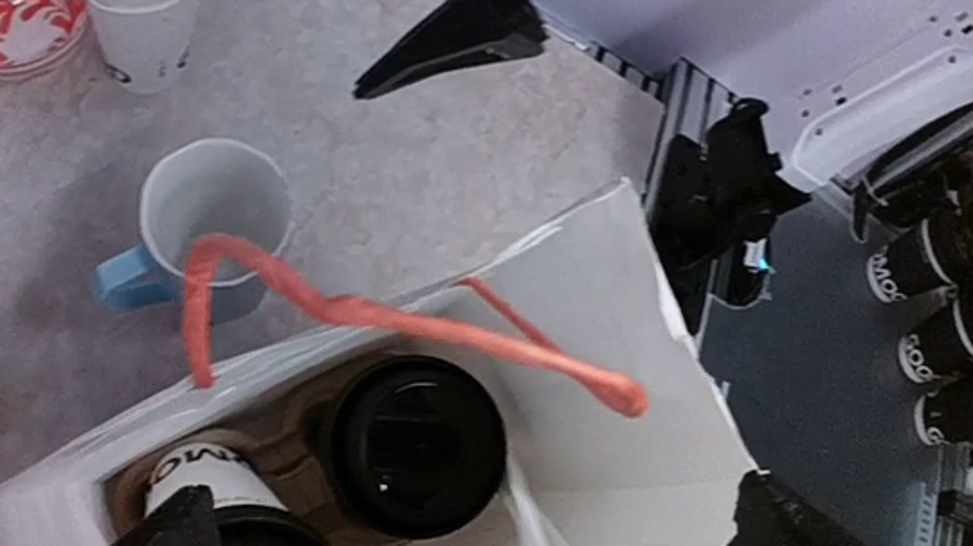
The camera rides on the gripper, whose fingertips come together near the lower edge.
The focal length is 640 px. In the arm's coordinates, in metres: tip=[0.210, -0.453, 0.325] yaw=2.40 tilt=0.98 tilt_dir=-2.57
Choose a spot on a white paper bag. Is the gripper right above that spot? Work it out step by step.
White paper bag: at (633, 491)
Where the gripper would land: (303, 515)
Error right in the image ≈ 0.111 m
Error up in the image ≈ 0.008 m
Image right, in the arm's axes = (cos(yaw), sin(yaw)) = (cos(2.40), sin(2.40)) = (-0.737, 0.675)
Image up, in the arm's axes = (-sin(yaw), cos(yaw)) = (-0.675, -0.737)
Move = error right × image right + error up × image up = 0.111 × (-0.737, 0.675) + 0.008 × (-0.675, -0.737) = (-0.087, 0.069) m
Target = tip + move = (0.210, -0.453) + (-0.087, 0.069) = (0.123, -0.384) m
Distance to move = √((-0.087)² + 0.069²) = 0.111 m
Lined up (within 0.02 m)? 0.111 ≥ 0.02, so no
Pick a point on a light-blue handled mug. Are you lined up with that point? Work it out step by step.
Light-blue handled mug: at (217, 184)
Where the gripper would land: (303, 515)
Error right in the image ≈ -0.069 m
Error up in the image ≈ 0.179 m
Image right, in the arm's axes = (cos(yaw), sin(yaw)) = (cos(2.40), sin(2.40)) = (-0.737, 0.675)
Image up, in the arm's axes = (-sin(yaw), cos(yaw)) = (-0.675, -0.737)
Move = error right × image right + error up × image up = -0.069 × (-0.737, 0.675) + 0.179 × (-0.675, -0.737) = (-0.070, -0.178) m
Target = tip + move = (0.210, -0.453) + (-0.070, -0.178) = (0.140, -0.631) m
Distance to move = √((-0.070)² + (-0.178)²) = 0.191 m
Lined up (within 0.02 m)? 0.191 ≥ 0.02, so no
